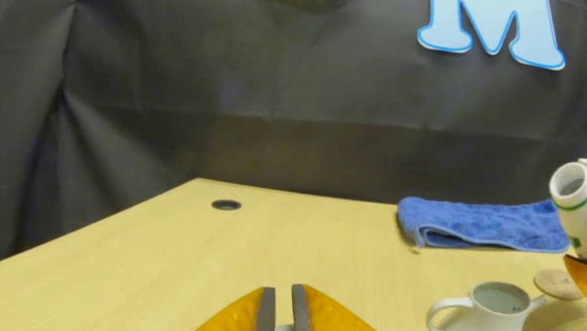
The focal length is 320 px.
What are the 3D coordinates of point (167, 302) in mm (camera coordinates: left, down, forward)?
(130, 164, 291)

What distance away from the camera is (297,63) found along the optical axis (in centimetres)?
69.0

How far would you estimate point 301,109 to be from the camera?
71.8cm

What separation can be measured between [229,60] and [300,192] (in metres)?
0.398

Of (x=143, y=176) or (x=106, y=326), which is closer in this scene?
(x=106, y=326)

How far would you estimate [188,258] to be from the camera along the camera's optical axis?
399 mm

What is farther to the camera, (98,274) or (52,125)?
(52,125)

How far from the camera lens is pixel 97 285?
288mm

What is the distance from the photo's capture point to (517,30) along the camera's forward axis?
556 millimetres

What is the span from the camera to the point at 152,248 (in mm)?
408

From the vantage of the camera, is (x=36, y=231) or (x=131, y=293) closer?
(x=131, y=293)

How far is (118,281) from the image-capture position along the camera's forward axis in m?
0.308

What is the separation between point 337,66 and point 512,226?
0.524 meters

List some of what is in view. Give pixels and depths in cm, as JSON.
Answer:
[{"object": "pot", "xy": [487, 322], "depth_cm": 19.8}, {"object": "table", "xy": [118, 284], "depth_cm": 30.1}]

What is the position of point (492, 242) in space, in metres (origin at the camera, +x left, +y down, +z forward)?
(-0.346, 0.155, 0.470)

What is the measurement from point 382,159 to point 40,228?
969mm

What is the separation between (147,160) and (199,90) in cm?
26.9

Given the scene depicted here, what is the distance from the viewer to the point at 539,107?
0.594 meters
